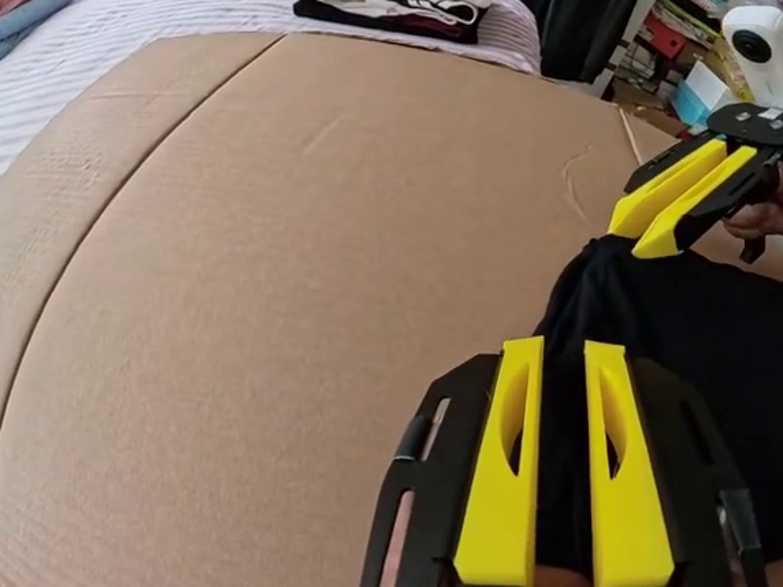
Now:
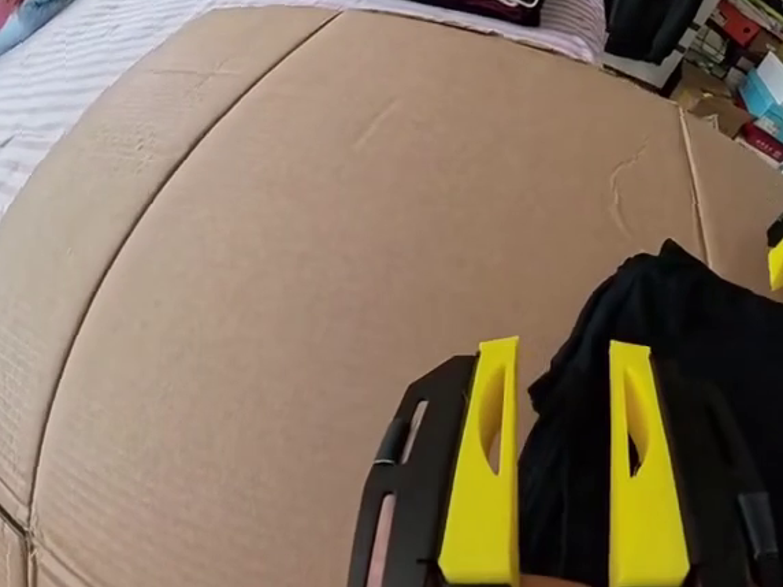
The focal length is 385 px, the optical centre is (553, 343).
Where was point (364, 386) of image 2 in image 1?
[330, 382]
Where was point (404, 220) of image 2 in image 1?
[361, 217]
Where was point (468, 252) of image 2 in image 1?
[430, 242]
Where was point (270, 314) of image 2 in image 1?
[224, 316]
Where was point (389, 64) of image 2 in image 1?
[335, 79]
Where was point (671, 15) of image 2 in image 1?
[600, 34]
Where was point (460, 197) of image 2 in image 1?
[416, 193]
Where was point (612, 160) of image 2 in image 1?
[562, 155]
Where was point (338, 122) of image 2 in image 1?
[288, 131]
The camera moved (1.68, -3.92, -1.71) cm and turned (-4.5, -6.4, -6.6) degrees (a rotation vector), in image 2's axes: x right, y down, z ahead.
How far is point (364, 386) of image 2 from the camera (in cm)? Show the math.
In image 1: (330, 382)
Lens distortion: too large to triangulate
Estimated depth ≈ 25.7 cm
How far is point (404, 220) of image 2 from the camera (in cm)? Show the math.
In image 1: (361, 217)
Lens distortion: too large to triangulate
Estimated depth ≈ 32.2 cm
